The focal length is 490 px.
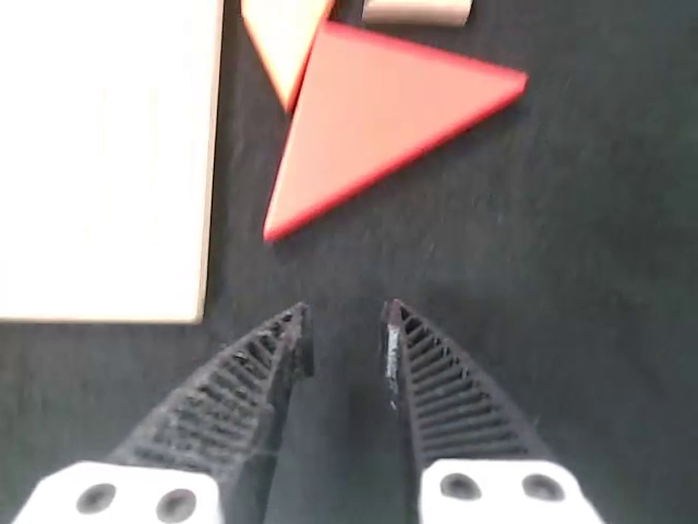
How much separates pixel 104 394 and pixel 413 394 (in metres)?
0.093

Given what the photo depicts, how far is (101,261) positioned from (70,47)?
2.75 inches

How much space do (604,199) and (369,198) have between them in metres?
0.076

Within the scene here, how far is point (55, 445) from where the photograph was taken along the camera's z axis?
0.446 ft

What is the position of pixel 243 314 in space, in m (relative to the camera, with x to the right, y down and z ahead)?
(-0.034, 0.016, 0.145)

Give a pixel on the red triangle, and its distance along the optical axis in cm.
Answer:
[371, 126], 15.6 cm

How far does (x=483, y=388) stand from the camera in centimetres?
9.8

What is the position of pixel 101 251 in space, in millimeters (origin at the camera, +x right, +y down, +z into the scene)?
(-75, -3, 143)

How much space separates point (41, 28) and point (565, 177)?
173 mm

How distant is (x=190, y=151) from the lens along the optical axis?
0.149 meters

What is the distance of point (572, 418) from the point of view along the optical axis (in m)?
0.147

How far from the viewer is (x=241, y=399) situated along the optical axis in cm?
9.5

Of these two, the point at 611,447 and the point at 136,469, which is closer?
the point at 136,469

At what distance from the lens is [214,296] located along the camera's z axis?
146 millimetres

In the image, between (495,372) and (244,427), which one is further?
(495,372)

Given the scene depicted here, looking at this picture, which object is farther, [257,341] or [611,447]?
[611,447]

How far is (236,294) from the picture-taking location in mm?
146

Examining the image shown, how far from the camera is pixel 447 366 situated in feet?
0.356
